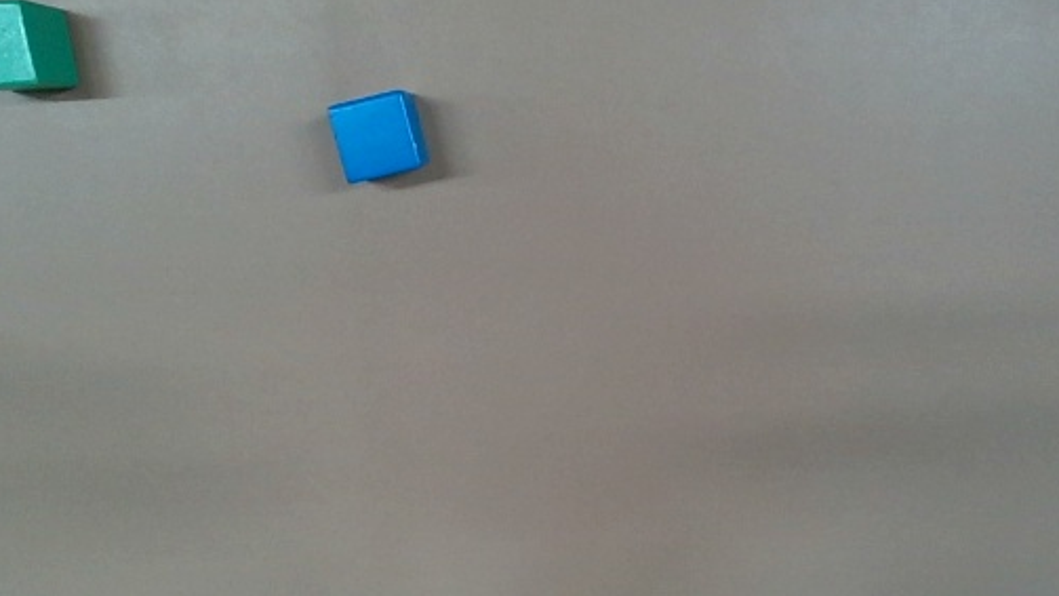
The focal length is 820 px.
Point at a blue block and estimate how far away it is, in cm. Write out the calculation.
Position in the image: (380, 140)
Endpoints: (338, 146), (420, 125)
Span in the image = √((420 − 338)² + (146 − 125)²) = 85 px
Real span ≈ 5.4 cm
Depth = focal length × real span / span in the image = 820 × 5.4 / 85 = 52.1 cm
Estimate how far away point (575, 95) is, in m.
0.557
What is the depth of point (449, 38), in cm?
54.6
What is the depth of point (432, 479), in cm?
63.7
